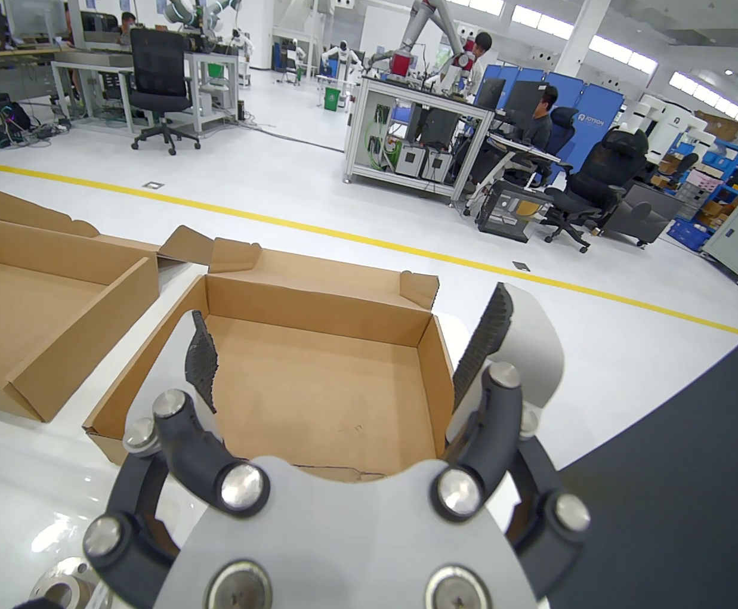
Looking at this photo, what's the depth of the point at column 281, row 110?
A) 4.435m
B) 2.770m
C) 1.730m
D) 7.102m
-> A)
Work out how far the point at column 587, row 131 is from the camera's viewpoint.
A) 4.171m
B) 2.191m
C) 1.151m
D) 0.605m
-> A)
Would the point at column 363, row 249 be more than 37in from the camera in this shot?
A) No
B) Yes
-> B)
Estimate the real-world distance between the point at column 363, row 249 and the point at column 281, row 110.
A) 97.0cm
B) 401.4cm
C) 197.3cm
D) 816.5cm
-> B)
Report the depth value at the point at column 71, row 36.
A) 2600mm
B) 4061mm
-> A)
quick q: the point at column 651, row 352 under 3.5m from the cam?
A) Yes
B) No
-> A)
